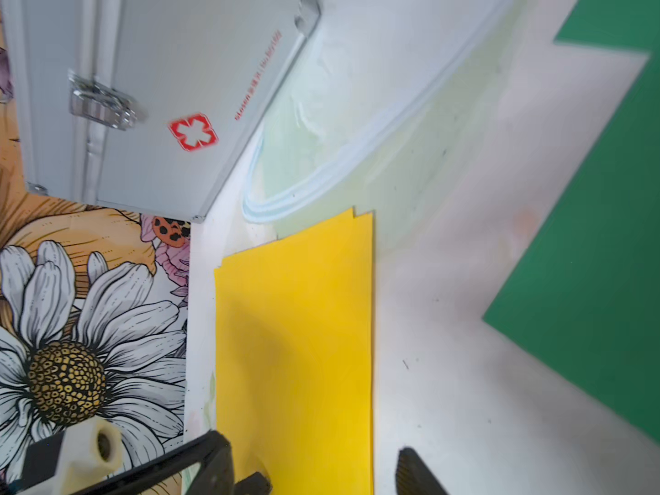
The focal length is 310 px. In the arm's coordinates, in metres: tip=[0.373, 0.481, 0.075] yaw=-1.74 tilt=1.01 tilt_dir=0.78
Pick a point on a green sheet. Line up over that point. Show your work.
Green sheet: pixel (629, 299)
Going straight down, the gripper lands at: (428, 419)
Gap right in the image ≈ 0.062 m
Gap up in the image ≈ 0.048 m
Image right, in the arm's axes = (cos(yaw), sin(yaw)) = (cos(-1.74), sin(-1.74)) = (-0.168, -0.986)
Image up, in the arm's axes = (-sin(yaw), cos(yaw)) = (0.986, -0.168)
Move = gap right × image right + gap up × image up = 0.062 × (-0.168, -0.986) + 0.048 × (0.986, -0.168) = (0.037, -0.069) m
Goal = tip + move = (0.373, 0.481) + (0.037, -0.069) = (0.410, 0.412) m
Distance to move = √(0.037² + (-0.069)²) = 0.078 m
Already lined up (within 0.02 m)? 0.078 ≥ 0.02, so no
